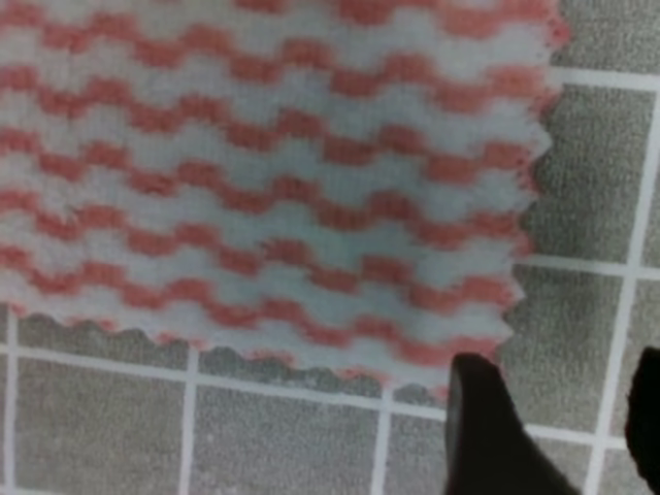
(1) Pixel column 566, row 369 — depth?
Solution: 13.9cm
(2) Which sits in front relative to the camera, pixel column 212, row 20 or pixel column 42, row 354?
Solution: pixel column 212, row 20
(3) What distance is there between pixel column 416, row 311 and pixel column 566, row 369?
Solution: 3.5cm
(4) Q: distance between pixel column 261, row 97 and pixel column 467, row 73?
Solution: 4.4cm
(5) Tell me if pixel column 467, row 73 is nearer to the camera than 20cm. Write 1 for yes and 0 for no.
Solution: 1
